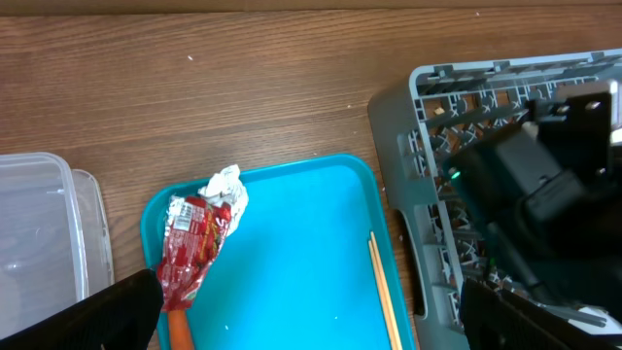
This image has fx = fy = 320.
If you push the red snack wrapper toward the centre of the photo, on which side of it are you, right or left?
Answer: left
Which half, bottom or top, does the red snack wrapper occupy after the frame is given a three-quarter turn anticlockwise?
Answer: top
